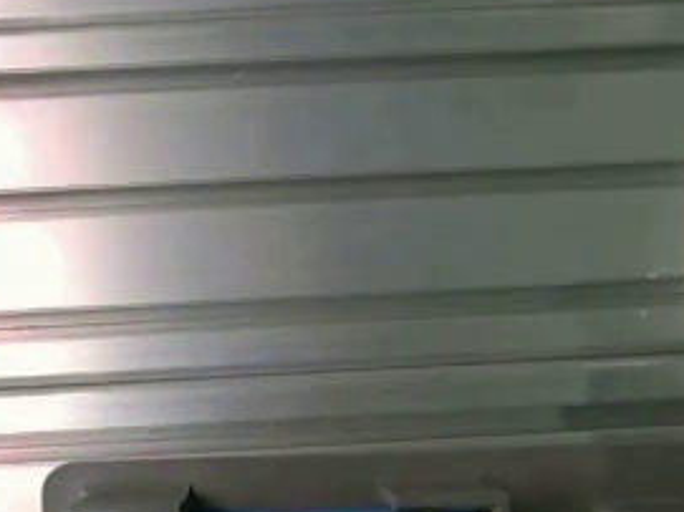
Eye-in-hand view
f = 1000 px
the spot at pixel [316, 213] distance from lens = 33.1 cm
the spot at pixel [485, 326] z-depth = 33.2 cm
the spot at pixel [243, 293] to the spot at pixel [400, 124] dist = 7.6 cm
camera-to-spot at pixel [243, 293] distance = 32.6 cm
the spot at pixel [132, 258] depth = 32.5 cm
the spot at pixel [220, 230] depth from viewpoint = 32.8 cm
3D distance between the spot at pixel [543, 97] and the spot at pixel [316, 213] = 8.5 cm
